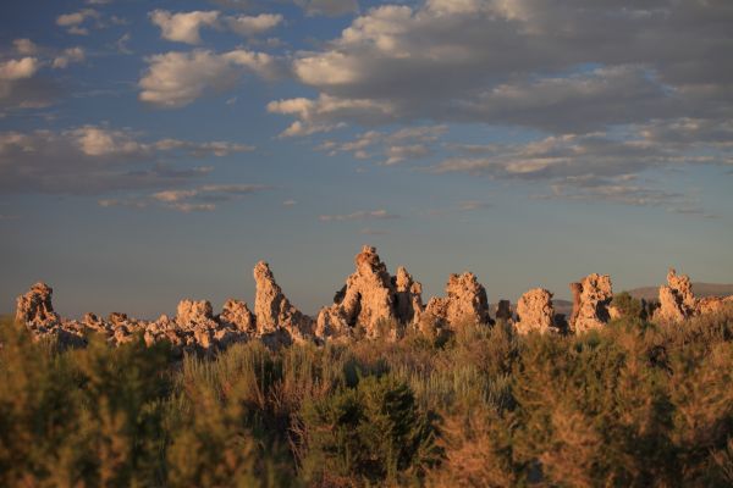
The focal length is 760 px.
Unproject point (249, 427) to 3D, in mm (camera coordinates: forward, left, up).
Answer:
(9125, 1408, -2219)

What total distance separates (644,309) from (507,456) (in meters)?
26.2

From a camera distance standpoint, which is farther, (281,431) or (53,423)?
(281,431)

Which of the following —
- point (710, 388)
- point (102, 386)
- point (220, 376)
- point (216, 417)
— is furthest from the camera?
point (220, 376)

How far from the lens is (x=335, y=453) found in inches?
318

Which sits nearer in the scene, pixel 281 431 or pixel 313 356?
pixel 281 431

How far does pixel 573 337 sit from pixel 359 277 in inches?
333

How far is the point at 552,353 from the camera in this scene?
8.32 metres

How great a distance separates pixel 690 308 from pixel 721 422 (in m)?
22.0

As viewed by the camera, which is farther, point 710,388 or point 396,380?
point 396,380

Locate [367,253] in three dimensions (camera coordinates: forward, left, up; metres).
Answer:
(23.70, -0.02, -0.29)

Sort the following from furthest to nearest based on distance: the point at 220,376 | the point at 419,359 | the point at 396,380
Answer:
the point at 419,359 > the point at 220,376 > the point at 396,380

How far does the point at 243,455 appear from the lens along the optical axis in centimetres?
405

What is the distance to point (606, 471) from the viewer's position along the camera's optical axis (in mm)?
5914

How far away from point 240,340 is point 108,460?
10920mm

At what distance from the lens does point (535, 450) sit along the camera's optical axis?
5.82 meters

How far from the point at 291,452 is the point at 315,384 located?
4.86 ft

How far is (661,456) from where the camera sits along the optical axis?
21.2ft

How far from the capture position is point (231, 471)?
4215 mm

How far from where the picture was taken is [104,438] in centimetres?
470

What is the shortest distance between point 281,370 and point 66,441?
22.3 ft

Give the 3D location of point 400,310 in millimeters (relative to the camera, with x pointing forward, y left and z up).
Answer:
(23422, -1041, -2062)

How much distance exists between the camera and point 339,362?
1169 centimetres
